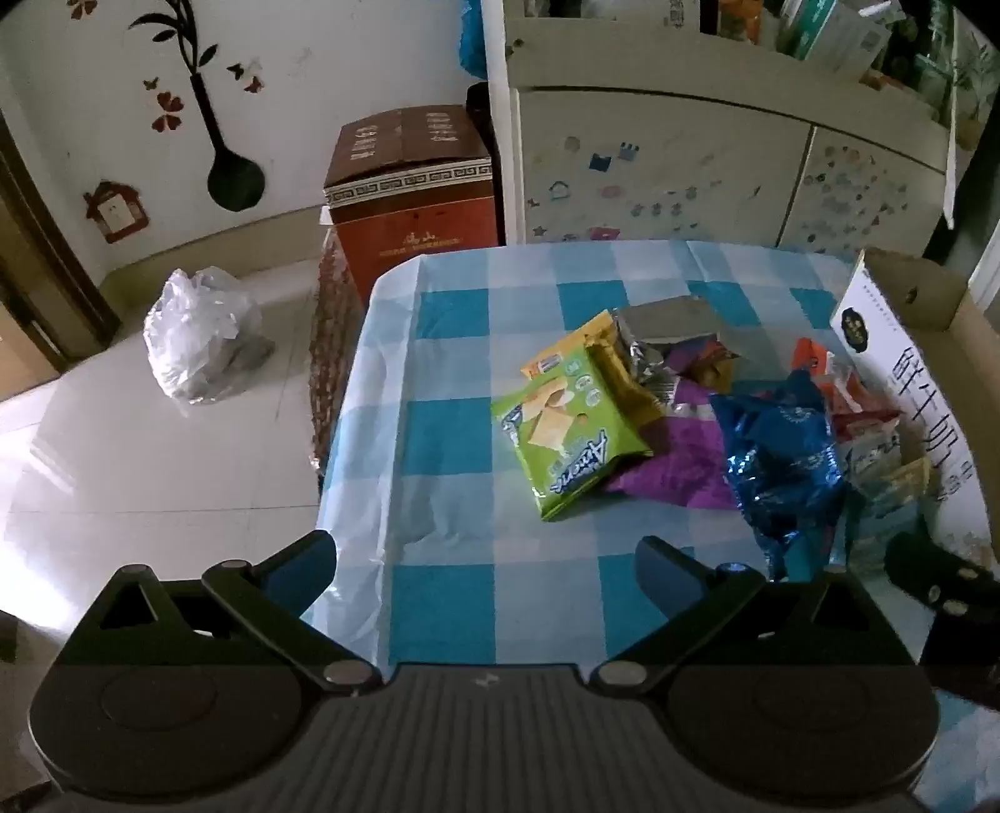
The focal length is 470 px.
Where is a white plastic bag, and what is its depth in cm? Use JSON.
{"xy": [203, 337], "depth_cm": 61.0}
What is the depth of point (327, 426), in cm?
61.4
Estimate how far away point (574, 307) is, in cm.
33.7
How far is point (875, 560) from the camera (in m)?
0.19
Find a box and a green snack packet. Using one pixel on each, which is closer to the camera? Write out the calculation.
Box: at (407, 187), depth ≈ 49.7 cm
Green snack packet: at (564, 424), depth ≈ 24.8 cm
Depths: 24.8 < 49.7
Answer: green snack packet
